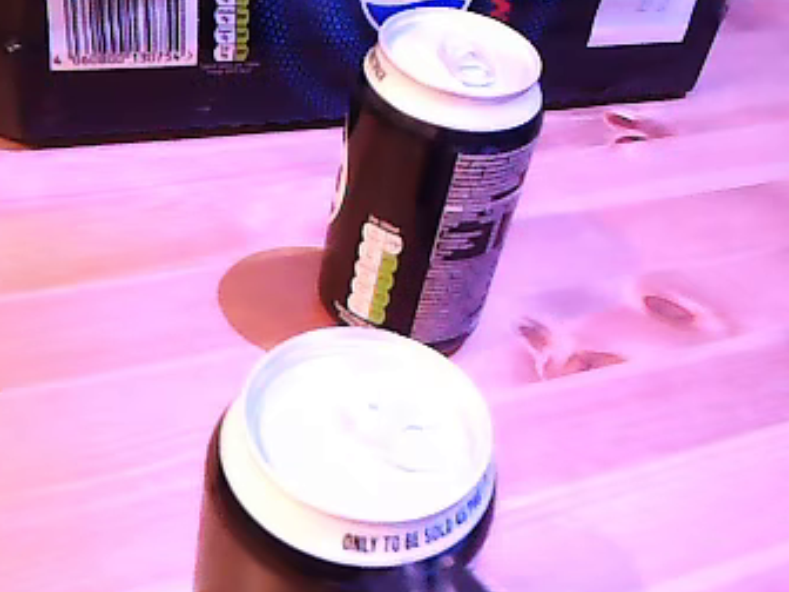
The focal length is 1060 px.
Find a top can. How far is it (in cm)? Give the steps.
Pixel: (454, 69)
Edge pixels: (376, 46), (539, 93)
Span in pixels = sqrt((539 - 376)^2 + (93 - 46)^2) = 170 px
True span ≈ 5.0 cm
Depth = focal length * true span / span in pixels = 1060 * 5.0 / 170 = 31.2 cm
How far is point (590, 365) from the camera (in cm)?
40.0
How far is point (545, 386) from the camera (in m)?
0.387
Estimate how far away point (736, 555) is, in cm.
35.2
